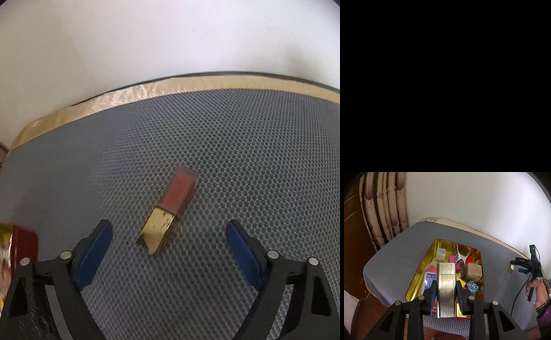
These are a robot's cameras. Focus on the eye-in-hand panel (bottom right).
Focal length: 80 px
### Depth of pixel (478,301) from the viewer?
0.069 metres

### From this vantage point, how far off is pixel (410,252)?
0.312 metres

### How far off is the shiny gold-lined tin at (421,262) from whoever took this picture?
0.247 metres

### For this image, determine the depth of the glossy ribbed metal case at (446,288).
0.105 metres

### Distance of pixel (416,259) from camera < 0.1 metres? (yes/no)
no

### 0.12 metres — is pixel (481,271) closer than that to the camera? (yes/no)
no

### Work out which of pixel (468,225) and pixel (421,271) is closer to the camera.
pixel (421,271)

